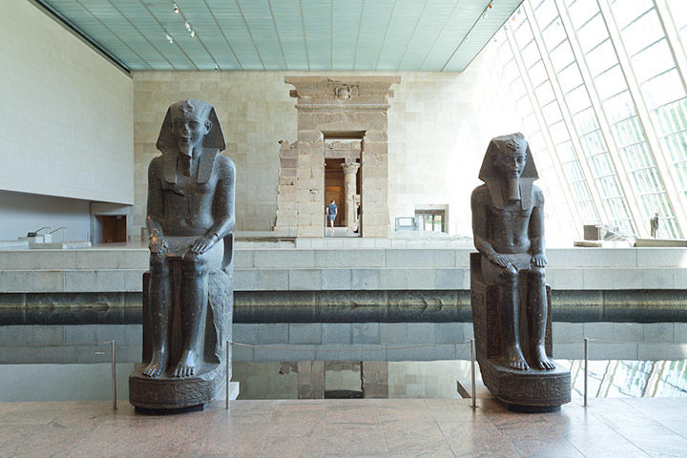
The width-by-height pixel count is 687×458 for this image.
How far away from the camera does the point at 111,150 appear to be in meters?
20.2

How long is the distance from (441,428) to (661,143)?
12.9 meters

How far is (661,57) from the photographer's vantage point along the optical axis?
11898 mm

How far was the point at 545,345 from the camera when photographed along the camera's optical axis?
403 cm

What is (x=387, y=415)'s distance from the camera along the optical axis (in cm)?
360

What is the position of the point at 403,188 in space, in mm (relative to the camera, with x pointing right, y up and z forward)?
(2804, 1882, 22203)

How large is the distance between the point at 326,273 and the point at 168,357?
4743 mm

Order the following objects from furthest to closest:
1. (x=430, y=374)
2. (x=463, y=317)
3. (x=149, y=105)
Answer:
1. (x=149, y=105)
2. (x=463, y=317)
3. (x=430, y=374)

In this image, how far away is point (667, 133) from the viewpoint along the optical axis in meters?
12.7

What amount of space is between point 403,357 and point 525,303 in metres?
1.89

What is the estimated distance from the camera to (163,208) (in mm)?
4102

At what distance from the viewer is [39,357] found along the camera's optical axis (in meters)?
4.18

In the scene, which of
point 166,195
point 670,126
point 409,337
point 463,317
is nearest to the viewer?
point 166,195

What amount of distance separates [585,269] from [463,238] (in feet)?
21.0

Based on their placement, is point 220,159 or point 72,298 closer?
point 220,159

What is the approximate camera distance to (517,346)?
384 centimetres

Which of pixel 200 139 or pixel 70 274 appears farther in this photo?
pixel 70 274

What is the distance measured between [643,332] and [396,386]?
448 centimetres

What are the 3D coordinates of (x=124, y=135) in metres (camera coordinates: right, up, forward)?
(-9.76, 4.16, 21.31)

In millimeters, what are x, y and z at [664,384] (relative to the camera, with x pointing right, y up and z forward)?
(2981, -1444, 4438)

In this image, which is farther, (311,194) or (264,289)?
(311,194)

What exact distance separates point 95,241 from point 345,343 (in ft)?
61.8

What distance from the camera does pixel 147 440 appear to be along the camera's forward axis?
317 centimetres
